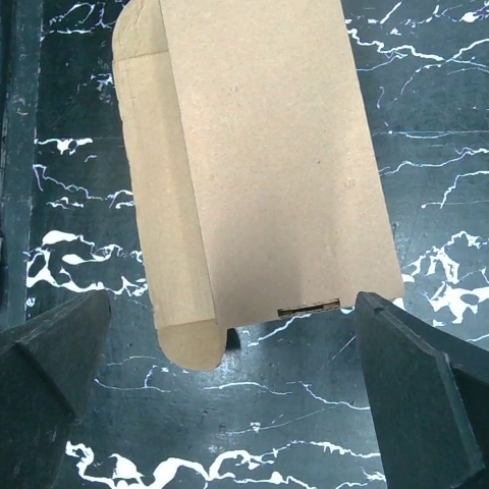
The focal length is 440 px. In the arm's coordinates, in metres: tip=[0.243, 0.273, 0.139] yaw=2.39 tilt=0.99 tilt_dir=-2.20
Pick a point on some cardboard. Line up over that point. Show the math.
Cardboard: pixel (267, 241)
Spot straight below the gripper: (257, 298)
Error right in the image ≈ 0.004 m
Error up in the image ≈ 0.027 m
Image right, in the arm's axes = (cos(yaw), sin(yaw)) = (cos(2.39), sin(2.39)) = (-0.731, 0.683)
Image up, in the arm's axes = (-sin(yaw), cos(yaw)) = (-0.683, -0.731)
Move = error right × image right + error up × image up = 0.004 × (-0.731, 0.683) + 0.027 × (-0.683, -0.731) = (-0.021, -0.017) m
Goal = tip + move = (0.243, 0.273) + (-0.021, -0.017) = (0.222, 0.256) m
Length of the move = √((-0.021)² + (-0.017)²) = 0.027 m
Lined up already (within 0.02 m)? 0.027 ≥ 0.02, so no
